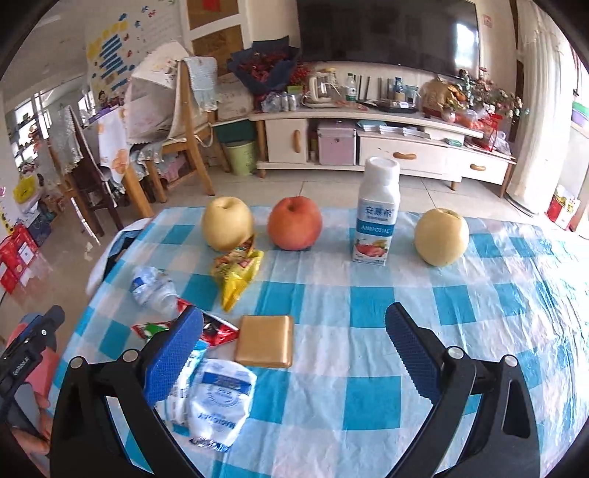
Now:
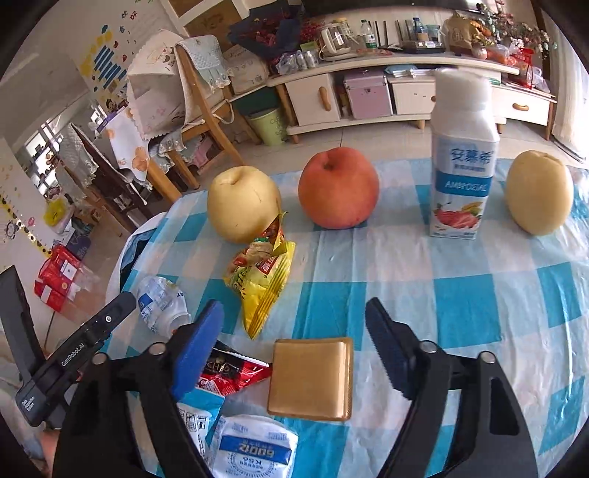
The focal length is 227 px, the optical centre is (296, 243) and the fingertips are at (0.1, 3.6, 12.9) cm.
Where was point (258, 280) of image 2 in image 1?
[237, 272]
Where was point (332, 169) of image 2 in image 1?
[293, 210]
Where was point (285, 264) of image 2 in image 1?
[256, 264]
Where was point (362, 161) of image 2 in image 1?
[313, 208]
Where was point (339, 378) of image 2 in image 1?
[285, 338]
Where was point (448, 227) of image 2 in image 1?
[364, 255]
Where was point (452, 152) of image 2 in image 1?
[366, 208]
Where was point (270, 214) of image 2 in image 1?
[246, 234]
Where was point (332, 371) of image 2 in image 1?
[280, 333]
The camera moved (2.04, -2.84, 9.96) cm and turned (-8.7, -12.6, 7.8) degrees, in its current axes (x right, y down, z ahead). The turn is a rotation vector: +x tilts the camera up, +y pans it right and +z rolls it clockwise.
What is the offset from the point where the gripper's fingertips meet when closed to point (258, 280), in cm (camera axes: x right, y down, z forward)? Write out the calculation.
In image 1: (237, 272)
Lens distortion: small
With the camera's turn undone = (237, 272) rotated by (8.7, 12.6, -7.8) degrees = (290, 241)
Disparity in y = 241 − 280 = -39 px
Pixels from centre = 241 − 243 = -2 px
Depth = (focal length × move down − pixels from centre × move ahead) / disparity = (227 × (-2.84) − (-2) × 9.96) / (-39) = (-644.68 − (-19.92)) / (-39) = -624.76 / (-39) = 16.0 cm
Right of the camera = (x − centre x) × depth / focal length = (258 − 296) × 16.0 / 227 = -2.7 cm
Down from the camera = (y − centre y) × depth / focal length = (280 − 243) × 16.0 / 227 = 2.6 cm
From the fingertips = (right, down, depth) − fingertips = (-2.7, 2.6, 16.0) − (0.1, 3.6, 12.9) = (-2.8, -1.0, 3.1) cm
Between the fingers? no
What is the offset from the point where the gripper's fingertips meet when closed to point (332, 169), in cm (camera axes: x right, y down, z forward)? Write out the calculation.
In image 1: (293, 210)
Lens distortion: small
With the camera's turn undone = (293, 210) rotated by (8.7, 12.6, -7.8) degrees = (337, 170)
Disparity in x = 337 − 332 = 5 px, too small to triangulate
Estimated depth ≈ 17.9 cm
Right of the camera ≈ 3.0 cm
Down from the camera ≈ -6.1 cm
From the fingertips = (right, down, depth) − fingertips = (3.0, -6.1, 17.9) − (0.1, 3.6, 12.9) = (2.9, -9.7, 5.0) cm
Between the fingers? no
